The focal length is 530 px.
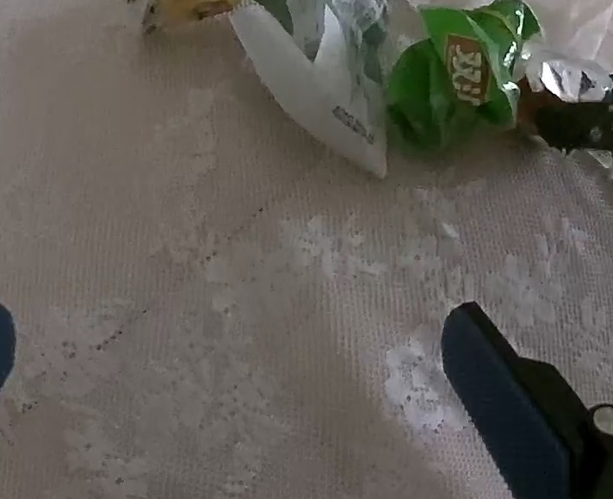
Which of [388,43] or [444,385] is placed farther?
[388,43]

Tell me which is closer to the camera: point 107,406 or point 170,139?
point 107,406

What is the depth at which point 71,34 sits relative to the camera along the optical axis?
0.222 metres

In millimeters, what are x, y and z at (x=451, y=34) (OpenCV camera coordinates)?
(57, -78, 182)

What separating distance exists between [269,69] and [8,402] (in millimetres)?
157

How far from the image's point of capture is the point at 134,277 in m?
0.186

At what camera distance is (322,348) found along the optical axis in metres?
0.184

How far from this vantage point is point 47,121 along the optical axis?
8.05 inches

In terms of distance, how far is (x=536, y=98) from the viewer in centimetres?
20.0

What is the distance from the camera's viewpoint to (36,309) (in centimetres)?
17.7

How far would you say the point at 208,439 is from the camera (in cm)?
16.9

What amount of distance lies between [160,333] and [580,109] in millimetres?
175

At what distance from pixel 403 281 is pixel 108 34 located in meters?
0.174

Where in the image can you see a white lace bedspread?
(238, 426)

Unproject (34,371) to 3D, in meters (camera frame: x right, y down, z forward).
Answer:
(-0.095, 0.047, 0.169)

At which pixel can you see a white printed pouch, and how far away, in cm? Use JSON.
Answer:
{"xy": [324, 46], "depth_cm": 17.8}

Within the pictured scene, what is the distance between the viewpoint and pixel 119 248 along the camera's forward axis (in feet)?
0.620

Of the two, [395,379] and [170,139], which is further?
[170,139]

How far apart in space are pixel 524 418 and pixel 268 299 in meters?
0.117
